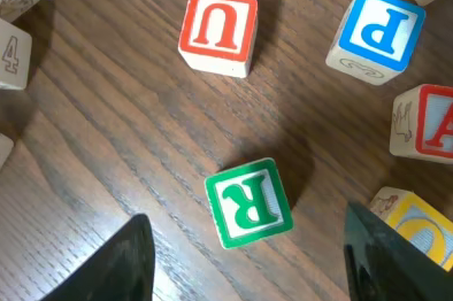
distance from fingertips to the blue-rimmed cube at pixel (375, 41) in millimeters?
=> 104
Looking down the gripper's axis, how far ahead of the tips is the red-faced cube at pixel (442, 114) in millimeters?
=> 64
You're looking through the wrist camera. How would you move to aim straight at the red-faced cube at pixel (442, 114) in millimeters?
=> right: 82, then up: 5
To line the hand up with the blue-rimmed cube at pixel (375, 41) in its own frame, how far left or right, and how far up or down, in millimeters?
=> right: 57, then up: 30
